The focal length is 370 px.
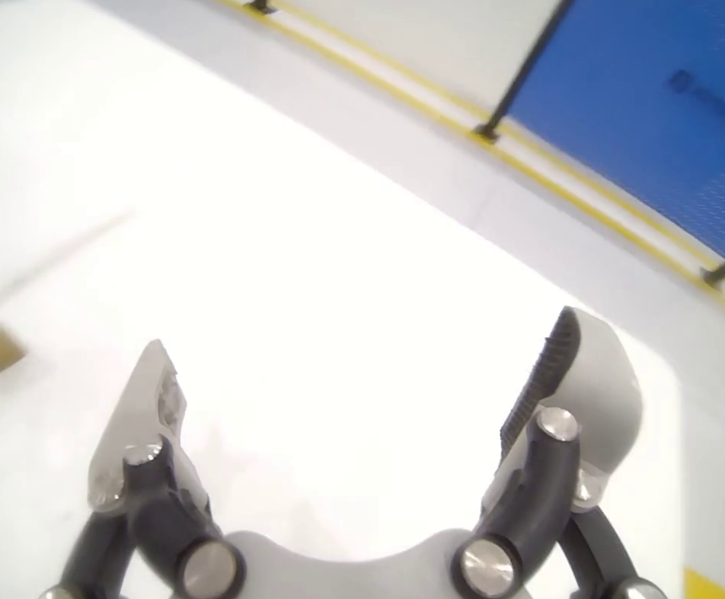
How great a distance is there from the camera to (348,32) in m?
2.002

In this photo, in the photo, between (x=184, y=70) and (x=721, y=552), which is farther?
(x=721, y=552)

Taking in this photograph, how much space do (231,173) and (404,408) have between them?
0.964 ft

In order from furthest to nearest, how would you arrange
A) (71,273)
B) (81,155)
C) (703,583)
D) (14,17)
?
(703,583)
(14,17)
(81,155)
(71,273)

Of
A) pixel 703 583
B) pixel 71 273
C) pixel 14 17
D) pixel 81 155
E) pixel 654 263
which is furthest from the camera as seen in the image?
pixel 654 263

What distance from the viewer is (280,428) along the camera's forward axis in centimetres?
25.9

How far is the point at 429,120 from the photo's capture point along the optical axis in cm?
184.6

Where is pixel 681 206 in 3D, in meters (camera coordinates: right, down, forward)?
(1.570, -0.465, 1.760)

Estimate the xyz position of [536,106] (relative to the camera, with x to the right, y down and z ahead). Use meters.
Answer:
(0.845, -0.943, 1.799)

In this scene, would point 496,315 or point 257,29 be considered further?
point 257,29

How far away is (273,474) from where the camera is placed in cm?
24.1

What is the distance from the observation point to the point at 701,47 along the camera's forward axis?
1.376m

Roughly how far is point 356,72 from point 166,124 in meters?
1.782

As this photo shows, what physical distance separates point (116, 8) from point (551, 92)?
2079 millimetres

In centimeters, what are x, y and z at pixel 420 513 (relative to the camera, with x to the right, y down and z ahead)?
(4.2, 15.3, 25.3)

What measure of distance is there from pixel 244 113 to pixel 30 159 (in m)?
0.227

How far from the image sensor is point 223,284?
12.22 inches

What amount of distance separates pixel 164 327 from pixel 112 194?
0.148m

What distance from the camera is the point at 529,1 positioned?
61.34 inches

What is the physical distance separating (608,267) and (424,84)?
51.76 inches

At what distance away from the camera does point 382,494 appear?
254 mm

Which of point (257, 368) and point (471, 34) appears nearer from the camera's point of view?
point (257, 368)

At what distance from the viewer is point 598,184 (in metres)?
1.885
